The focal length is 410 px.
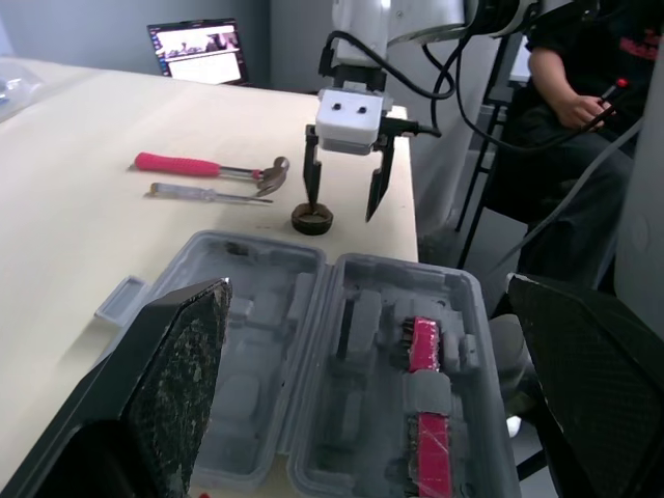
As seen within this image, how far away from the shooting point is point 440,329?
292mm

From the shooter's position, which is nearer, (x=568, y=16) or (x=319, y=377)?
(x=319, y=377)

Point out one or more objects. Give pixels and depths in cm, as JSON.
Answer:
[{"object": "tape roll", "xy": [310, 219], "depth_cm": 39.4}]

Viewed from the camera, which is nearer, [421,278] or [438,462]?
[438,462]

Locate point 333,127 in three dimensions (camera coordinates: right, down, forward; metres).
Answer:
(-0.002, -0.091, 0.299)

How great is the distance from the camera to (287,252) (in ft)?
1.12

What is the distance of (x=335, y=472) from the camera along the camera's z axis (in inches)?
8.14

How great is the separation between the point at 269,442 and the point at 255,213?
0.25 meters

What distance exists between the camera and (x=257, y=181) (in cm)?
46.4

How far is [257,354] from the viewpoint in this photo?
0.26m

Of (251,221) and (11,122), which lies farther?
(11,122)

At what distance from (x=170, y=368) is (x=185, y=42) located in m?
1.13

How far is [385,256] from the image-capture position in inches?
14.51

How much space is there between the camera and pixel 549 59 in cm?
96.4

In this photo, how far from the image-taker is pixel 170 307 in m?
0.07

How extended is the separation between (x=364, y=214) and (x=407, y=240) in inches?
2.27

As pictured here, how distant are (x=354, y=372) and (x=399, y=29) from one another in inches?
10.48

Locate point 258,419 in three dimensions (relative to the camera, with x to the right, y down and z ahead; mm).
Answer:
(-42, 93, 224)
